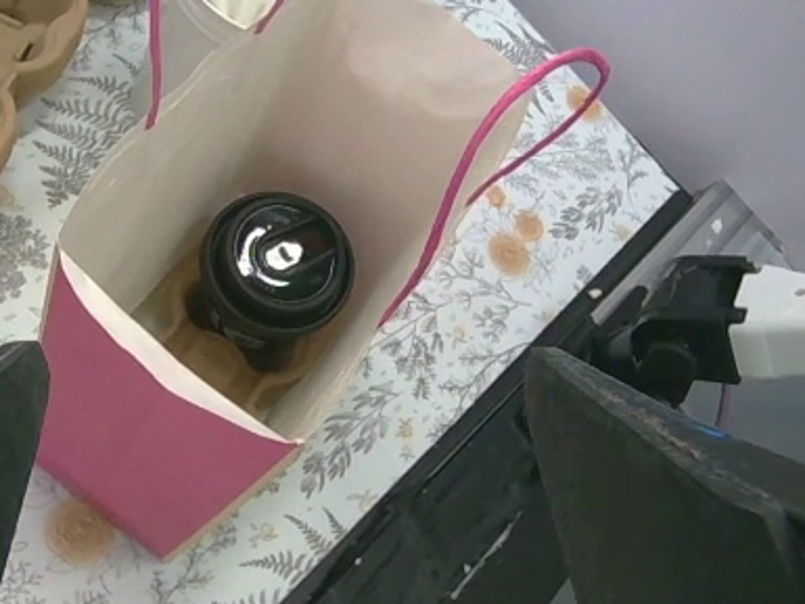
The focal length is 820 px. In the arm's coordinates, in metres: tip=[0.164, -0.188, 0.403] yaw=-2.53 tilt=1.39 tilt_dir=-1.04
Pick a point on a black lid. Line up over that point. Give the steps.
Black lid: pixel (281, 262)
Where the gripper would land: (39, 592)
Error right in the image ~ 0.094 m
Error up in the image ~ 0.165 m
Image right, in the arm's axes = (cos(yaw), sin(yaw)) = (cos(-2.53), sin(-2.53)) = (-0.819, -0.574)
Image up, in the arm's axes = (-sin(yaw), cos(yaw)) = (0.574, -0.819)
Move = error right * image right + error up * image up = 0.094 * (-0.819, -0.574) + 0.165 * (0.574, -0.819) = (0.018, -0.189) m
Target = tip + move = (0.164, -0.188) + (0.018, -0.189) = (0.182, -0.377) m
Length of the move = sqrt(0.018**2 + (-0.189)**2) = 0.190 m
Lined up before moving (within 0.02 m)? 0.190 >= 0.02, so no
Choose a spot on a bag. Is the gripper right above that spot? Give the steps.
Bag: pixel (364, 95)
Where the gripper would land: (39, 592)
Error right in the image ~ 0.108 m
Error up in the image ~ 0.225 m
Image right, in the arm's axes = (cos(yaw), sin(yaw)) = (cos(-2.53), sin(-2.53)) = (-0.819, -0.574)
Image up, in the arm's axes = (-sin(yaw), cos(yaw)) = (0.574, -0.819)
Move = error right * image right + error up * image up = 0.108 * (-0.819, -0.574) + 0.225 * (0.574, -0.819) = (0.041, -0.246) m
Target = tip + move = (0.164, -0.188) + (0.041, -0.246) = (0.205, -0.434) m
Length of the move = sqrt(0.041**2 + (-0.246)**2) = 0.249 m
Lined up (within 0.02 m)? 0.249 >= 0.02, so no
